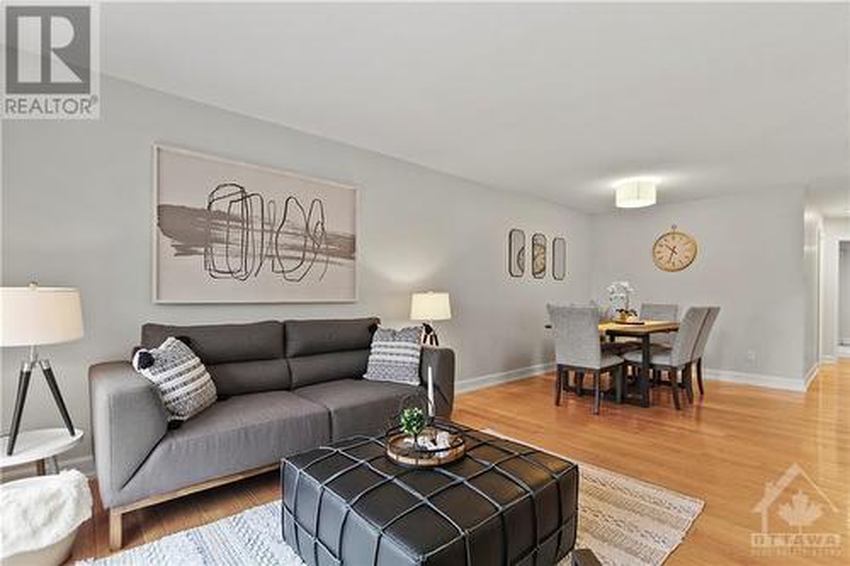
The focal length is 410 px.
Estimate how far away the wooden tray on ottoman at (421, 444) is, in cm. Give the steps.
Endpoints: (385, 445), (466, 445)
Real size ≈ 32.8 cm
Size in the image = 466 − 385 = 81 px
Depth = focal length × real size / size in the image = 410 × 32.8 / 81 = 166.0 cm
